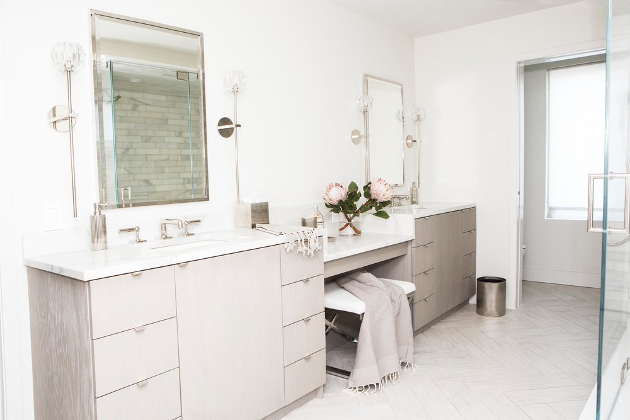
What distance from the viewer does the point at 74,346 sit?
166cm

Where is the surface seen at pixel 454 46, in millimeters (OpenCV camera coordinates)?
(1185, -1386, 4238)

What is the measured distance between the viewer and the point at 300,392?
2385 millimetres

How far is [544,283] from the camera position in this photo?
4875 mm

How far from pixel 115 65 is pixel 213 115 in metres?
0.55

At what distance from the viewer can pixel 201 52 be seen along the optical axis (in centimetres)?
249

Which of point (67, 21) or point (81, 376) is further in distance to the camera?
point (67, 21)

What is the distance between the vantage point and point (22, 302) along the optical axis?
1896mm

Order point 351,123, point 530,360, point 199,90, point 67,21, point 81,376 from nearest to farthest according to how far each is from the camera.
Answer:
point 81,376
point 67,21
point 199,90
point 530,360
point 351,123

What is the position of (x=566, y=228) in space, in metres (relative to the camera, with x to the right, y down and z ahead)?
(2.38, 0.17, 4.73)

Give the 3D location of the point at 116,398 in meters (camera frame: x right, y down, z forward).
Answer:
(-0.66, 0.63, 1.66)

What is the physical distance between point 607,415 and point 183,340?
5.43 feet

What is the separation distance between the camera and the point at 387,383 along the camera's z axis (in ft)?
8.79

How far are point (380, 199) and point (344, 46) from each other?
1.14 m

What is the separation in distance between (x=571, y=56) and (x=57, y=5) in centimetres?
350

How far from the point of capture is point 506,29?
3998mm

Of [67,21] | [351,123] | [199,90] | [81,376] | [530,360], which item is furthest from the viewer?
[351,123]

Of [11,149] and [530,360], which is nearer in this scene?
[11,149]

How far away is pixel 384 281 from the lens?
9.92 ft

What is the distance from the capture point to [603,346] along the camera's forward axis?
71.8 inches

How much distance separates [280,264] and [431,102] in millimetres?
2708

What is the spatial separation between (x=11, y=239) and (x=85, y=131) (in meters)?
0.52

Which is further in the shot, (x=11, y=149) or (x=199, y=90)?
(x=199, y=90)
